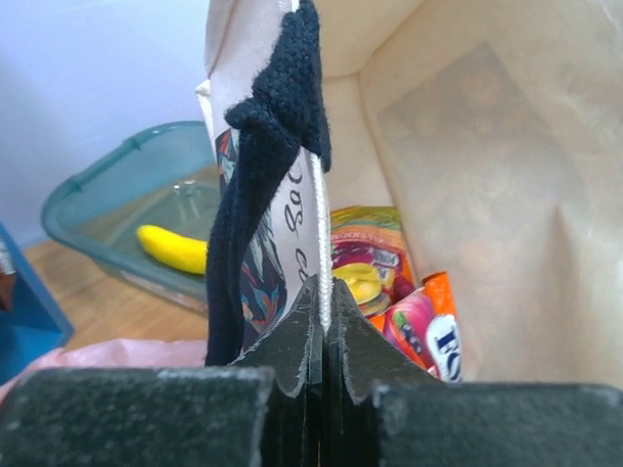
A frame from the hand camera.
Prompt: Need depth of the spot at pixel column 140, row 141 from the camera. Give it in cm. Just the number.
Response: 58.7

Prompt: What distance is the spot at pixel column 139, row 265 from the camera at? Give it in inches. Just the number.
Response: 16.3

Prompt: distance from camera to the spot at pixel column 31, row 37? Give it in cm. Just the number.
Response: 48.7

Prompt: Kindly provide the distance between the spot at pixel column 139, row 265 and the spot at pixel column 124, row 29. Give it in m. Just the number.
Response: 0.313

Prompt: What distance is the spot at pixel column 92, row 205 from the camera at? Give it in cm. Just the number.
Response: 54.5

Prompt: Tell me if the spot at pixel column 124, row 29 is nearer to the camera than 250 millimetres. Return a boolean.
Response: false

